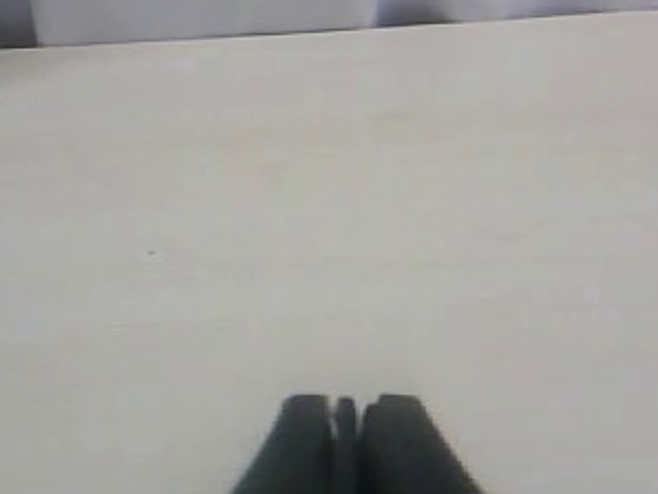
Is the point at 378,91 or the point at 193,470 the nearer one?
the point at 193,470

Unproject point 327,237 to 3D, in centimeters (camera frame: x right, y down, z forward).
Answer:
(0.0, -0.4, 48.7)

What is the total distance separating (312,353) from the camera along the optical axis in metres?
0.419

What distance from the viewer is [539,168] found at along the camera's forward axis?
524 mm

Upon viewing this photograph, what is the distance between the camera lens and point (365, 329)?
1.410ft

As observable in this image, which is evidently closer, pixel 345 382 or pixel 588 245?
pixel 345 382

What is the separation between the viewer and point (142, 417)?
1.303ft

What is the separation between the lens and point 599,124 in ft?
1.832

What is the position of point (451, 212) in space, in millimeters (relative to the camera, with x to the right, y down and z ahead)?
(56, -16, 497)

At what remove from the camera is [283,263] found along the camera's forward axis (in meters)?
0.471

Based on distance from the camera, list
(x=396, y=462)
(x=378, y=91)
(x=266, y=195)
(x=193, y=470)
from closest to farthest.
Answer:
(x=396, y=462) → (x=193, y=470) → (x=266, y=195) → (x=378, y=91)

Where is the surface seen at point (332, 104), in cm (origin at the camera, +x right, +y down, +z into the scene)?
(0.2, -7.8, 59.6)

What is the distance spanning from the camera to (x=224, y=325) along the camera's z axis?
43.9 centimetres

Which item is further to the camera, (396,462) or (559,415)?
(559,415)

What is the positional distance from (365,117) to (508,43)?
124 millimetres

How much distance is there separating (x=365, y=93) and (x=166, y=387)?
0.251m

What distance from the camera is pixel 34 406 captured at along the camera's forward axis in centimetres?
40.6

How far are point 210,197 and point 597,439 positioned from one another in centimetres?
23.0

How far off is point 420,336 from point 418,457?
12.79 inches

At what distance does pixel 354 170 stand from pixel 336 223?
0.048 m

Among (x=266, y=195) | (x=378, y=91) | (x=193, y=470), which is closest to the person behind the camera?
(x=193, y=470)

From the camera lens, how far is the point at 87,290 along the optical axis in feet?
1.528

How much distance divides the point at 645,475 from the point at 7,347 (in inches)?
9.74
